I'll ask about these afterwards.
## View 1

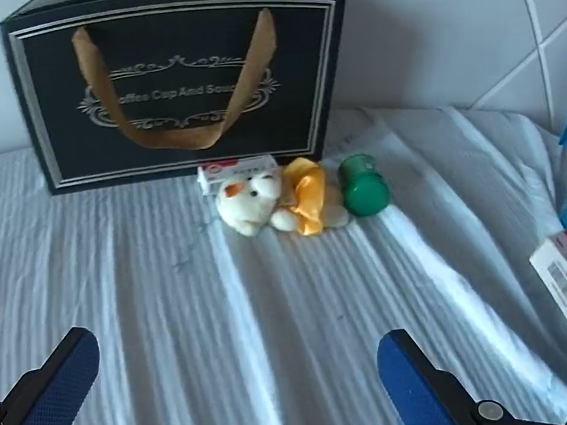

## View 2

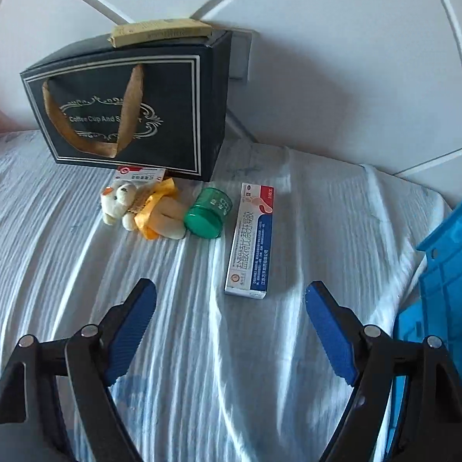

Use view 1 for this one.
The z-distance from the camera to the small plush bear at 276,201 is 29.6 centimetres.
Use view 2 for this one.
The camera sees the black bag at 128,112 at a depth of 21.5 centimetres.
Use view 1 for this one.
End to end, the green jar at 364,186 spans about 5.8 centimetres.
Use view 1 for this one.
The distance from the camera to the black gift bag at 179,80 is 28.6 centimetres.
